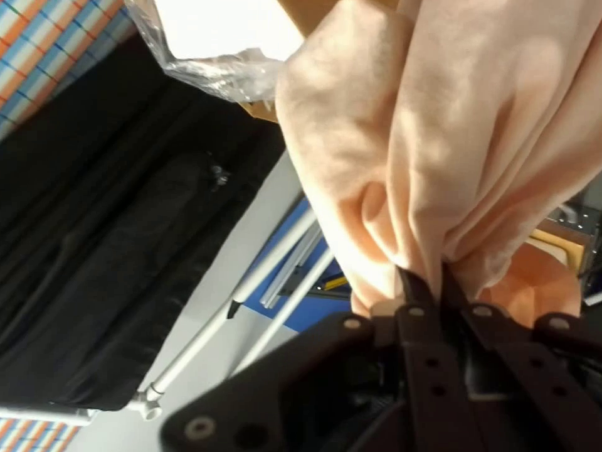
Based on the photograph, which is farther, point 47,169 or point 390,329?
point 47,169

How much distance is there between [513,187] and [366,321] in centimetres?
6.8

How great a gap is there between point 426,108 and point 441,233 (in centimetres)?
3.9

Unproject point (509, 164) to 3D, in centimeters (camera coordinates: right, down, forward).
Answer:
(6.5, -1.9, 13.9)

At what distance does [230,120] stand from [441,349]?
86.8 cm

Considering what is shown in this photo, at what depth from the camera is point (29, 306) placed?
0.781 meters

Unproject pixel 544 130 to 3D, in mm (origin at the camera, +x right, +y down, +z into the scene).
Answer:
(76, -30, 138)

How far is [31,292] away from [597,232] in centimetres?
120.1

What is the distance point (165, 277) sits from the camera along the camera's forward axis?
3.109ft

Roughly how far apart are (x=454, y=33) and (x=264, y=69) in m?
0.488

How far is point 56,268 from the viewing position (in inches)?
30.68

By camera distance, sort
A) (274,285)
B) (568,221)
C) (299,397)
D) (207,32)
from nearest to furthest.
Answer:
(299,397), (207,32), (568,221), (274,285)

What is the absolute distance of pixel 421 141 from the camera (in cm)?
13.7

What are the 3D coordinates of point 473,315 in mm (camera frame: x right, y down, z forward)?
(48, 25, 123)

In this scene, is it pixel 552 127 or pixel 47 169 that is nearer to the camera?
pixel 552 127

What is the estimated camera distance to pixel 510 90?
0.426ft

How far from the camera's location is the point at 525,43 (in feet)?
0.412

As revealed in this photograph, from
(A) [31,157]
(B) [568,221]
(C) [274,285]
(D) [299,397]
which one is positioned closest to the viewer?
(D) [299,397]

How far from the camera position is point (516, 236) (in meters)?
0.148

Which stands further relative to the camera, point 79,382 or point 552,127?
point 79,382

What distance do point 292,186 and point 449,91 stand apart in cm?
142.1

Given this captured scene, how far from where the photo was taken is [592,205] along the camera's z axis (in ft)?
3.432

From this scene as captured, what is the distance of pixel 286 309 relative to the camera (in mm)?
1473
